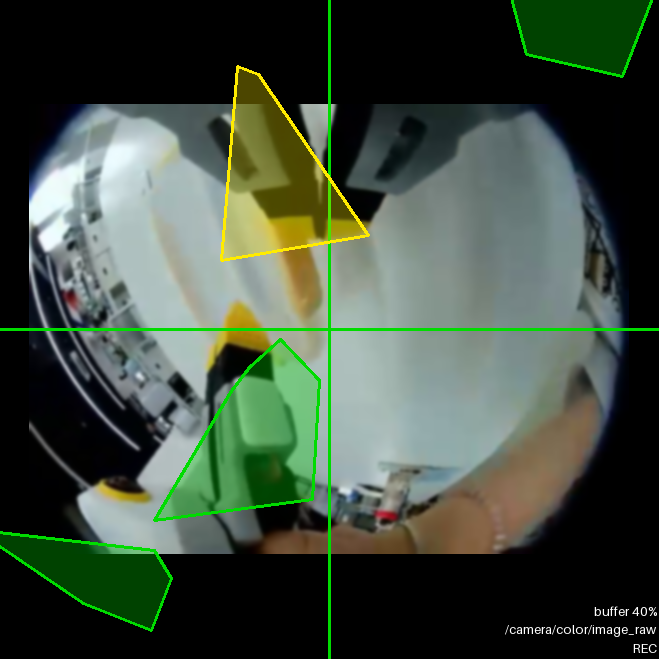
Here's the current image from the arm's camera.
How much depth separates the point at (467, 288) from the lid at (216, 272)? 11.0 cm
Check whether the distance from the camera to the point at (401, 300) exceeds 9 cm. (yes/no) yes
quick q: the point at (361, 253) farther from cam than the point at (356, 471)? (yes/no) no
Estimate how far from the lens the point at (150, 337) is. 145.9 cm
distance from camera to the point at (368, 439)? 36.4 cm
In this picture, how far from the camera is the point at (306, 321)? 23.1 cm
